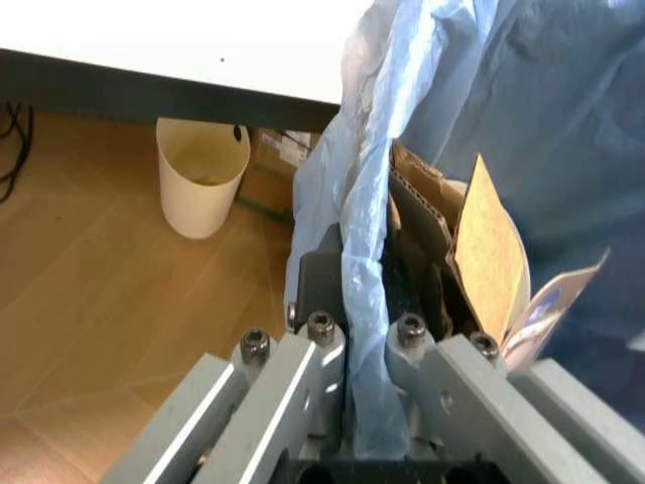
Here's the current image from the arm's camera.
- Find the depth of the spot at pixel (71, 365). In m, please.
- Roughly 0.735 m from the viewpoint.
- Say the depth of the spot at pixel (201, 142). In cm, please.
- That's 94.3 cm.
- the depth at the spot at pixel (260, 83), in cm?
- I'd say 20.4 cm.
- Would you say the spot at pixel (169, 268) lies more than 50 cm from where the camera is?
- yep
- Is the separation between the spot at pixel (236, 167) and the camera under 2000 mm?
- yep
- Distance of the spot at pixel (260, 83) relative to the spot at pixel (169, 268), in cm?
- approx 80.5 cm
